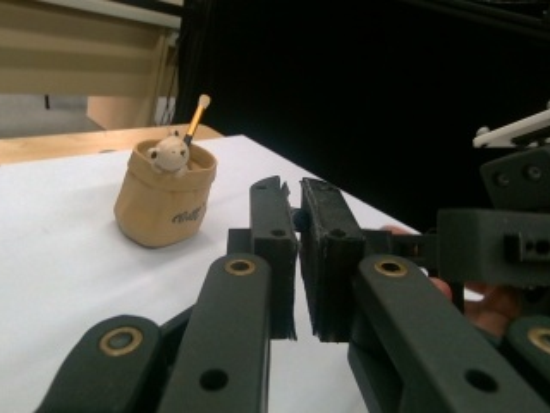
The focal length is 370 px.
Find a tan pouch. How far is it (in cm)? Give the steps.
Location: (158, 210)
Opposite edges: (124, 180), (204, 206)
Apparent size = sqrt((204 - 124)^2 + (206 - 180)^2) = 84 px
Actual size: about 7.3 cm
Depth = focal length * actual size / apparent size = 370 * 7.3 / 84 = 32.2 cm
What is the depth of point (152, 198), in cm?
30.9
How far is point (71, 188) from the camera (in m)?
0.376
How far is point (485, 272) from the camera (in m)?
0.111
